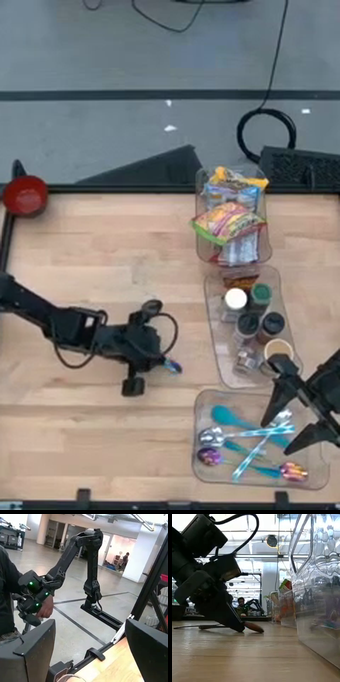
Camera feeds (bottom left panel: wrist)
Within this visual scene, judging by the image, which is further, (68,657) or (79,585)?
(79,585)

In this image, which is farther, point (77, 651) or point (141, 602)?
point (77, 651)

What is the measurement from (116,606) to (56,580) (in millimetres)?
2944

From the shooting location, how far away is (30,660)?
62mm

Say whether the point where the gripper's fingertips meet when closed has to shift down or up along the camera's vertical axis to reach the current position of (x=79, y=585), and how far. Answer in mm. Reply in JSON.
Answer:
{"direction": "up", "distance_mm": 374}

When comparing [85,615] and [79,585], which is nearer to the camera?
[85,615]

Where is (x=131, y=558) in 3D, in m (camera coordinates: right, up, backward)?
(1.668, 1.382, -5.443)

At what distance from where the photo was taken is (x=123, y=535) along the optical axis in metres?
5.322

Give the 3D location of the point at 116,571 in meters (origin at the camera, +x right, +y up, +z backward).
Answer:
(1.209, 0.996, -5.678)

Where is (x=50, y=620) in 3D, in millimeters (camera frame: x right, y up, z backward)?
(-23, -15, -101)

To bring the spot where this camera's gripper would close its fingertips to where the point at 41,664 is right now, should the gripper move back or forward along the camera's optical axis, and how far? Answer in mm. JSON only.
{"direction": "back", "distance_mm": 33}

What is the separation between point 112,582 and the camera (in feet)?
17.212

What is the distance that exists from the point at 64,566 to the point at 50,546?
5.722 meters

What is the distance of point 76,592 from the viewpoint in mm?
3726

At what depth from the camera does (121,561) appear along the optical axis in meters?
5.564

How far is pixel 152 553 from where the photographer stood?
16.818 ft

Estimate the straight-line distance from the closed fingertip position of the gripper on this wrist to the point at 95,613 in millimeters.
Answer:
691

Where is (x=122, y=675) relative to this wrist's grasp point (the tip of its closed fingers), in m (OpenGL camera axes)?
(0.113, -0.222, -0.360)

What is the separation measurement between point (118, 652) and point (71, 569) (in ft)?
16.277

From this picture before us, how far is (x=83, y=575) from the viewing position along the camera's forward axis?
5.207m

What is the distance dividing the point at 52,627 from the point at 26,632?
0.905 m

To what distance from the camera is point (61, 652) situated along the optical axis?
1706 mm

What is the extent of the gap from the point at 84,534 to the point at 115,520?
5363 millimetres

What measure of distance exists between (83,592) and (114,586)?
1.486 metres

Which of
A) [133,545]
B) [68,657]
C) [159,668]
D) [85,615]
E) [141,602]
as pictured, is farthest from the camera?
[133,545]

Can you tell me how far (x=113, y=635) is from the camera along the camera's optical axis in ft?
7.861

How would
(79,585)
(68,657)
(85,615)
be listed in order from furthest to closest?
(79,585) → (85,615) → (68,657)
